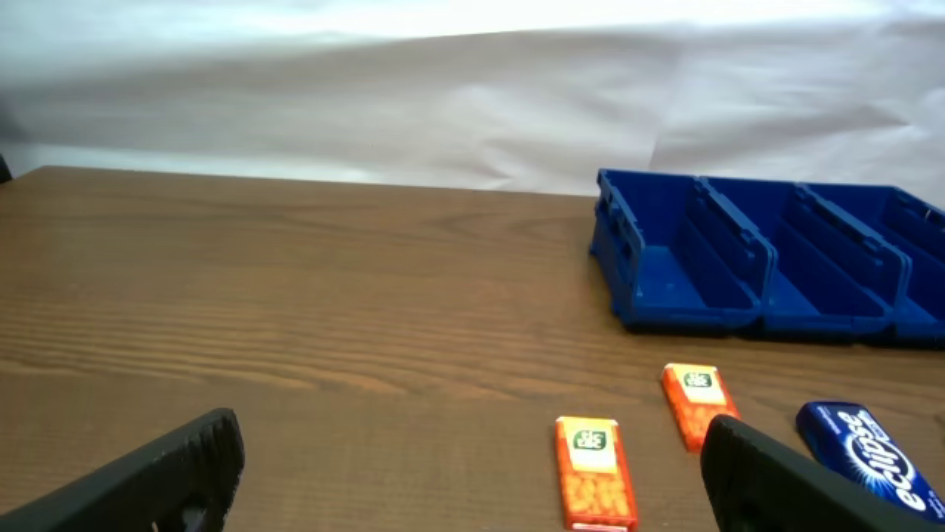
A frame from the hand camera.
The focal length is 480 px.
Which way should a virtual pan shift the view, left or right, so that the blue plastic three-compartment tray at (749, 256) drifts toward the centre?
Right
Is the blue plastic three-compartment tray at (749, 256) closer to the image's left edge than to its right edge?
No
